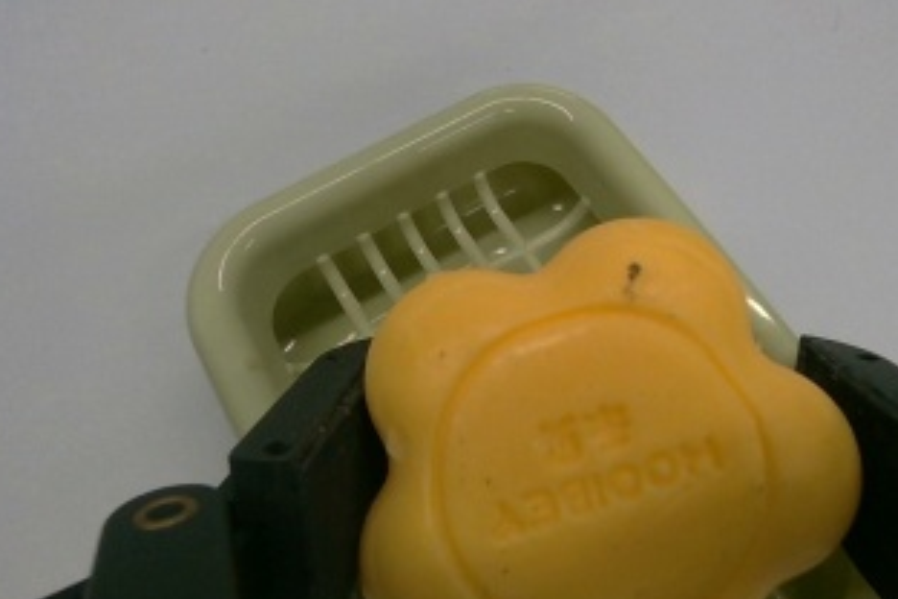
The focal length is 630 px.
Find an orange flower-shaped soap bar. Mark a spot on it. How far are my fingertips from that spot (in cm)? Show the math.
Where the fingertips would meet: pixel (580, 384), depth ≈ 11.4 cm
Orange flower-shaped soap bar: pixel (626, 476), depth ≈ 6.5 cm
Forward = object depth - fingertip depth = 6.5 - 11.4 = -4.9 cm
Right of the fingertips ≈ 0.1 cm
Down from the fingertips ≈ 0.6 cm
Straight-line distance = sqrt(forward^2 + right^2 + down^2) = sqrt((-4.9)^2 + 0.1^2 + 0.6^2) = 4.9 cm
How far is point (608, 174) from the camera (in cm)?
12.0
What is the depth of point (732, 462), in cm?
6.6
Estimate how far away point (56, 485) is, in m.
0.123
